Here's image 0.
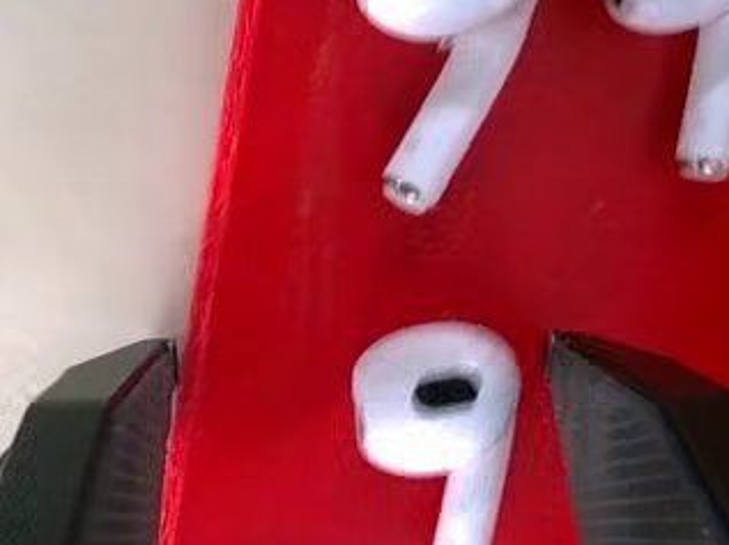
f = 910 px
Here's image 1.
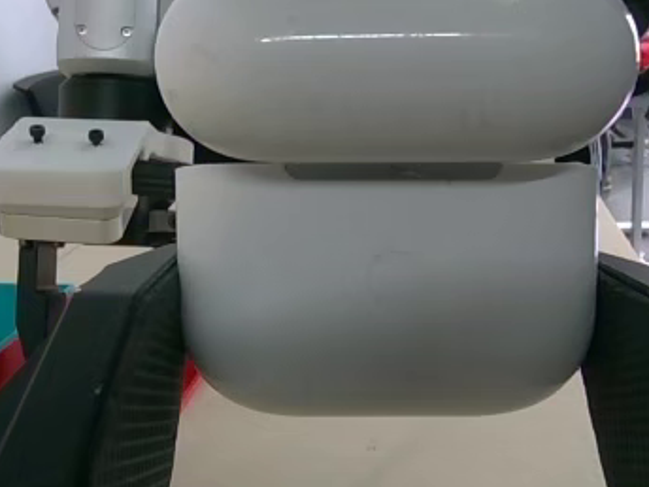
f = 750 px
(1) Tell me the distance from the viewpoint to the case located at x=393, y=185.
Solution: From where the picture was taken, the case located at x=393, y=185 is about 8.3 centimeters away.
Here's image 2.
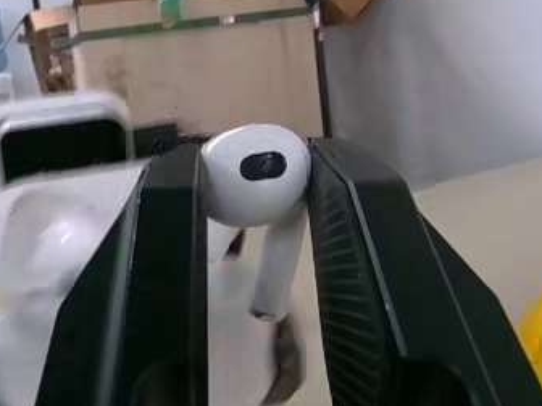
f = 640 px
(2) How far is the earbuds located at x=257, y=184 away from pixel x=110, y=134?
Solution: The distance of the earbuds located at x=257, y=184 from pixel x=110, y=134 is about 12.2 centimeters.
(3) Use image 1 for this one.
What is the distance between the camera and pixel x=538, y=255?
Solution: The range from the camera to pixel x=538, y=255 is 8.2 centimeters.
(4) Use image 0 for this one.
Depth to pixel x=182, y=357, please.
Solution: The estimated depth of pixel x=182, y=357 from the camera is 10.9 centimeters.
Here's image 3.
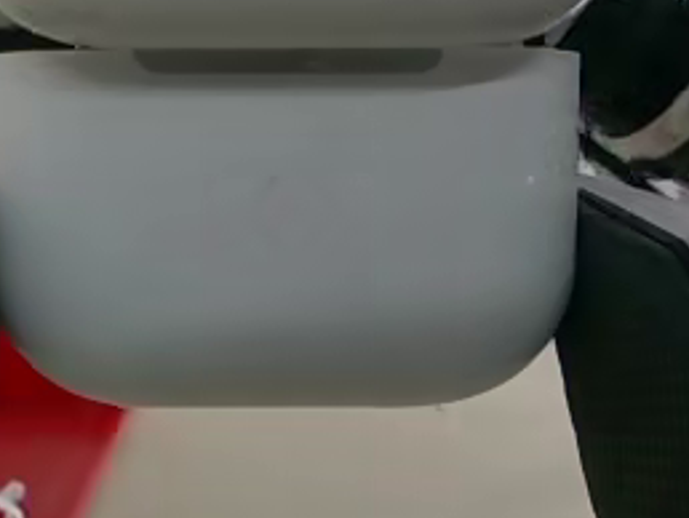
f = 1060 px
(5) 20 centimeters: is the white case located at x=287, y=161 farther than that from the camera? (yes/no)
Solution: no
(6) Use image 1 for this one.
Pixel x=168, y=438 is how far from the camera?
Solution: Pixel x=168, y=438 appears at a camera distance of 8.3 centimeters.
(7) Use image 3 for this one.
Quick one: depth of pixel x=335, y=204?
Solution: Judging by eye, pixel x=335, y=204 is 8.5 centimeters from the camera.
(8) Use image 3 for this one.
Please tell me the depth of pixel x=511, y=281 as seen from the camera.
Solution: From the lens, pixel x=511, y=281 is about 8.6 centimeters away.
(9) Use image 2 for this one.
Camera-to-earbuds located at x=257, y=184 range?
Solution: The z-distance from the camera to the earbuds located at x=257, y=184 is 9.6 centimeters.
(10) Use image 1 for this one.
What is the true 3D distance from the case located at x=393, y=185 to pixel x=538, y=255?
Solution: The distance from the case located at x=393, y=185 to pixel x=538, y=255 is 1.8 centimeters.
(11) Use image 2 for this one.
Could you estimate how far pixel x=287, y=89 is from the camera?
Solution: The depth of pixel x=287, y=89 is 105.6 centimeters.
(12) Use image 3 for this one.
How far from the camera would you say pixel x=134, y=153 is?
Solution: The camera is separated from pixel x=134, y=153 by 8.3 centimeters.
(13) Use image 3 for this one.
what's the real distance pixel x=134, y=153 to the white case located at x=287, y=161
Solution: The distance of pixel x=134, y=153 from the white case located at x=287, y=161 is about 1.2 centimeters.
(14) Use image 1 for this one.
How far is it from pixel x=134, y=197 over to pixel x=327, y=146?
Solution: Pixel x=134, y=197 and pixel x=327, y=146 sit about 18.6 centimeters from each other.
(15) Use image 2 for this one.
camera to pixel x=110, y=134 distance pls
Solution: From where the picture was taken, pixel x=110, y=134 is about 20.5 centimeters away.
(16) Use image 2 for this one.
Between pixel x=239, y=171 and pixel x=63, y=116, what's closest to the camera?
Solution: Of pixel x=239, y=171 and pixel x=63, y=116, the camera is closer to pixel x=239, y=171.
